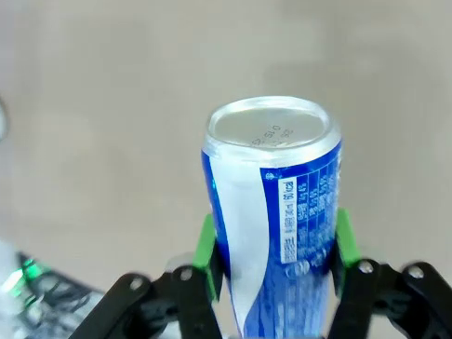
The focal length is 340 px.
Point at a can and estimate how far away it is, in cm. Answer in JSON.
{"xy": [272, 149], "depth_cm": 9.3}
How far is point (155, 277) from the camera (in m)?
0.298
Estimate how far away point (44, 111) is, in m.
0.259
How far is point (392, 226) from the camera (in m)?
0.250
